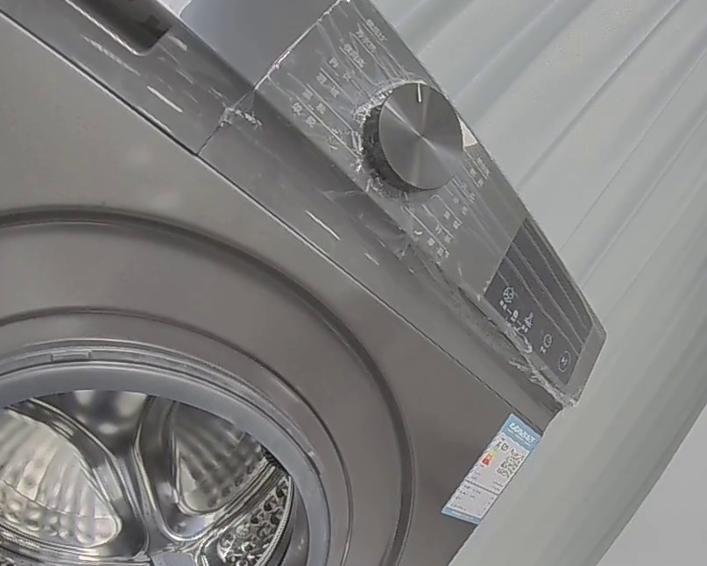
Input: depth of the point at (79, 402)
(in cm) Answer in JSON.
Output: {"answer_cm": 51.3}
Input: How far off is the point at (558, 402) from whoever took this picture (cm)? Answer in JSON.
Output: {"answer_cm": 39.7}
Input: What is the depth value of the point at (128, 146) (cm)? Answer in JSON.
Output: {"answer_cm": 22.0}
